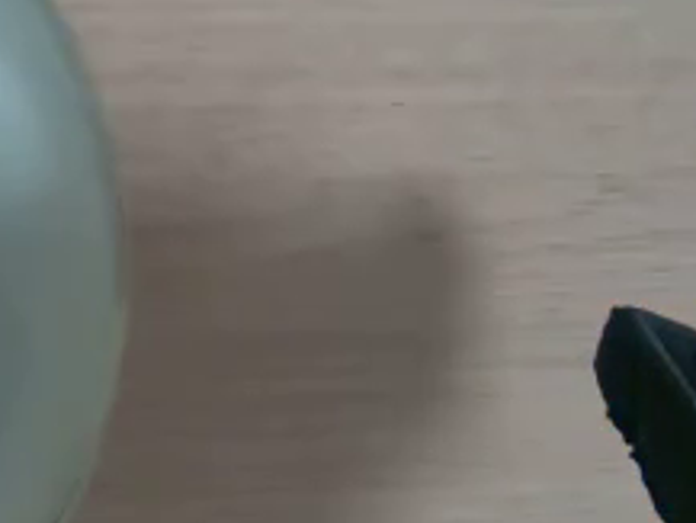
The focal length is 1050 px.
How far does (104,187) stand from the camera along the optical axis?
16.3cm

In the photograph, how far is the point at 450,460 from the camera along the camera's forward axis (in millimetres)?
182

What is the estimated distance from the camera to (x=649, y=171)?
0.201 meters

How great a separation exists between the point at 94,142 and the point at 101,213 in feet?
0.037

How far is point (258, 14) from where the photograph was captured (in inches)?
7.62

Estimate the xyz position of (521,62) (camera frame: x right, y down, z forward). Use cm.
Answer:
(2.9, -3.5, 20.2)

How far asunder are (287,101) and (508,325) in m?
0.055

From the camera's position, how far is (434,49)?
0.199 m

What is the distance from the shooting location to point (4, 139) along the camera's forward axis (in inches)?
6.54

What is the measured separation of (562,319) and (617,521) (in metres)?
0.035

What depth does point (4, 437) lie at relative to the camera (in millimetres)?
159

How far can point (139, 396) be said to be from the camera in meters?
0.172

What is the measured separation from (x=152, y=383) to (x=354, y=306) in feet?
0.122

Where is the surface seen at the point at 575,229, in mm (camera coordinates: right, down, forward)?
(38, -5, 196)

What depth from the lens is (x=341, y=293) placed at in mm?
184

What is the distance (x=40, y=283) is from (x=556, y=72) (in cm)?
10.0

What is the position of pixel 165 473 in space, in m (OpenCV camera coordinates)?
(-0.030, 0.035, 0.171)
